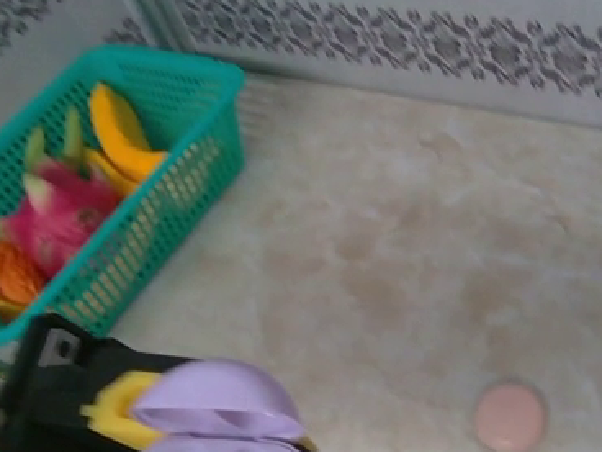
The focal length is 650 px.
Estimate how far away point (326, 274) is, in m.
0.589
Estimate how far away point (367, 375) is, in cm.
51.5
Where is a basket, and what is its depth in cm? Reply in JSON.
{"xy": [182, 95], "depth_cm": 71.4}
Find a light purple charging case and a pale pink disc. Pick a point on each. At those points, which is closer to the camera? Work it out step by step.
Light purple charging case: at (229, 420), depth ~ 17.2 cm
Pale pink disc: at (512, 415), depth ~ 44.0 cm
Comparison: 17.2 < 44.0
Answer: light purple charging case
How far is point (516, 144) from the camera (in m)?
0.613
